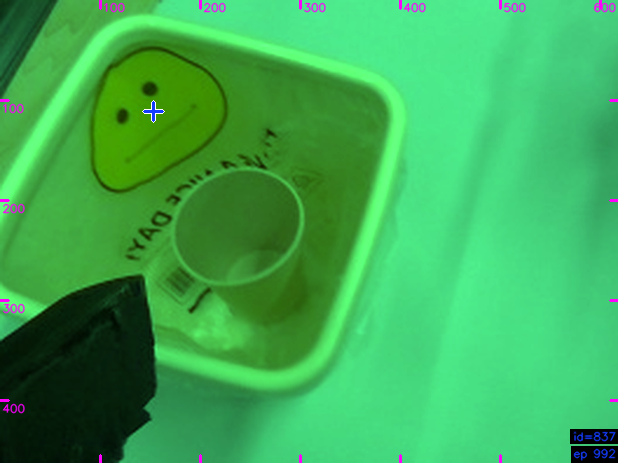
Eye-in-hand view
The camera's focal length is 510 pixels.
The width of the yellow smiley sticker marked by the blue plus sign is 7.1 centimeters.
